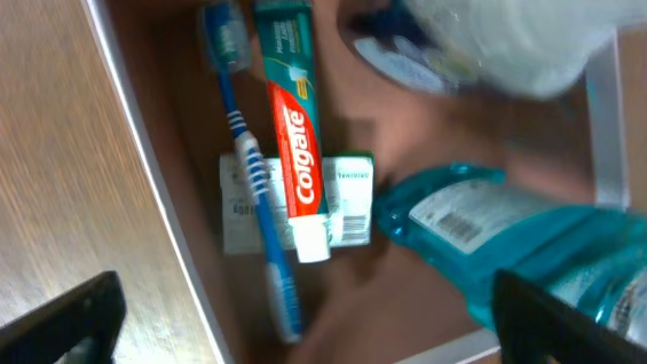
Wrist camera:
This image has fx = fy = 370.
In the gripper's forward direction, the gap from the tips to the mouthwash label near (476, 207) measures three inches.
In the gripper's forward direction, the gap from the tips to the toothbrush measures six inches.
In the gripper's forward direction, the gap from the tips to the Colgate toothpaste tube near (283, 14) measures five inches.
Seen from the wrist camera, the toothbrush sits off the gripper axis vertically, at two inches up.
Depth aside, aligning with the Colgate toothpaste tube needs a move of zero inches to the left and two inches up.
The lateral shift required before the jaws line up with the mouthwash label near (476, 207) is three inches to the right.
